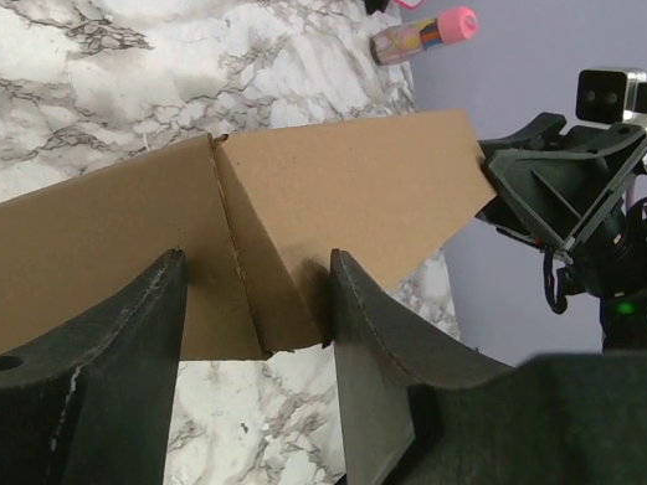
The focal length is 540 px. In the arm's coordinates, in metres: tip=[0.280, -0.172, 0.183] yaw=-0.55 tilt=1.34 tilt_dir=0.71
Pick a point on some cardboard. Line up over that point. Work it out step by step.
Cardboard: pixel (366, 186)
Going straight down, the gripper lands at: (255, 261)
Gap right in the picture ≈ 0.051 m
Gap up in the picture ≈ 0.034 m
Picture right, in the arm's axes = (cos(yaw), sin(yaw)) = (cos(-0.55), sin(-0.55)) = (0.853, -0.523)
Picture up, in the arm's axes = (-sin(yaw), cos(yaw)) = (0.523, 0.853)
Move = gap right * picture right + gap up * picture up = 0.051 * (0.853, -0.523) + 0.034 * (0.523, 0.853) = (0.061, 0.002) m
New position = tip + move = (0.280, -0.172) + (0.061, 0.002) = (0.341, -0.170) m
Length of the move = sqrt(0.061^2 + 0.002^2) = 0.061 m
Lined up to begin with (within 0.02 m)? 0.061 >= 0.02, so no
